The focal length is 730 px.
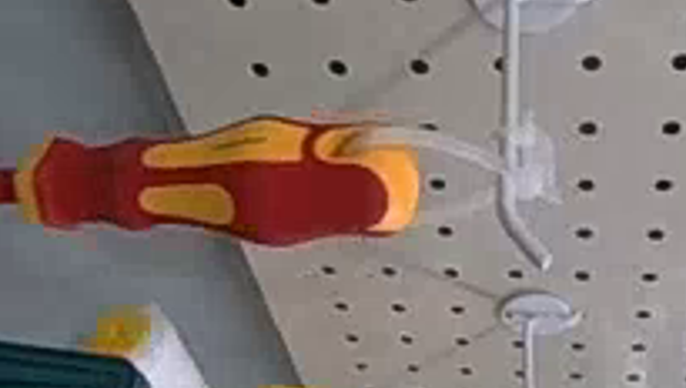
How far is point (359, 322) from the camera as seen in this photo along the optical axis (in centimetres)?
37.3

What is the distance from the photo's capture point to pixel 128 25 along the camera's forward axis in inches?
11.71

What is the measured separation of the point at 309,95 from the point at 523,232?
131 mm

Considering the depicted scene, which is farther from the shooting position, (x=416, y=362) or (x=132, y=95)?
(x=416, y=362)

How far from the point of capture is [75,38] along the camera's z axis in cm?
31.0

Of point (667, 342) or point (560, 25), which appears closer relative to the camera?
point (560, 25)

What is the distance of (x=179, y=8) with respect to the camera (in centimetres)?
25.1

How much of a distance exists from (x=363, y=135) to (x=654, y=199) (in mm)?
155

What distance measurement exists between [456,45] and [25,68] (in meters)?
0.196

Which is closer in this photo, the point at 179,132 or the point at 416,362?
the point at 179,132

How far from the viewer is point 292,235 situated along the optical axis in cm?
17.2

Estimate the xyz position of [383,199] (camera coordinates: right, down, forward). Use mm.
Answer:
(10, 1, 164)

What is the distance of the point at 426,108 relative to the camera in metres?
0.259

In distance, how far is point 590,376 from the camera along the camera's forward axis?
14.59 inches

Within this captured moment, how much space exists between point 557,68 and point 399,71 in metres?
0.054

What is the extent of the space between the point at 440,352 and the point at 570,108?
0.586ft

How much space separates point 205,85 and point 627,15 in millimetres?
151

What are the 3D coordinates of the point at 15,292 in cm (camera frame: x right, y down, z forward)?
(-19.9, 6.0, 47.8)

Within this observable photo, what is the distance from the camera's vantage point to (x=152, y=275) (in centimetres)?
43.3

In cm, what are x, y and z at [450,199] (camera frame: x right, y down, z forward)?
(4.4, 0.2, 29.3)

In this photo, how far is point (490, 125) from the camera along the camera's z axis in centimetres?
25.9

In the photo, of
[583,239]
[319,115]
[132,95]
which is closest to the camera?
[319,115]

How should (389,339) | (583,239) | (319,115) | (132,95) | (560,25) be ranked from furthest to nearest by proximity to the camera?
(389,339) → (132,95) → (583,239) → (319,115) → (560,25)
